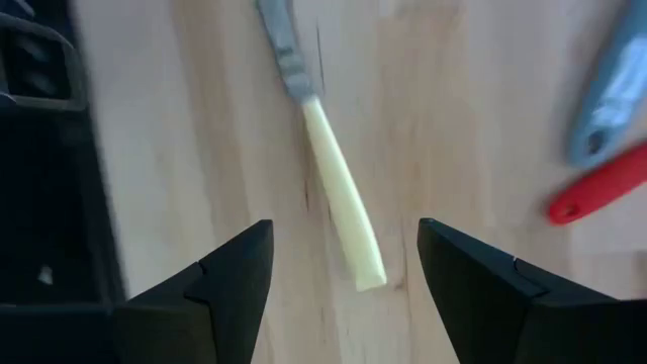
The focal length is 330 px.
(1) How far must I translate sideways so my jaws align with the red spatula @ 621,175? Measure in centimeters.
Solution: Right by 13.8 centimeters
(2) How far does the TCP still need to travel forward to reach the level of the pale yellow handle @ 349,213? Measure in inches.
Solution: 2.9 inches
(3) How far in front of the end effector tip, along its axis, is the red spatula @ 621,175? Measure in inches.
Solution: 2.2 inches
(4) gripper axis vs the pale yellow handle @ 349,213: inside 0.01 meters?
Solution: No
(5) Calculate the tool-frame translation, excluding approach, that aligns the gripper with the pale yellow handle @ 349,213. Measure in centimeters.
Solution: Right by 0.5 centimeters and down by 2.9 centimeters
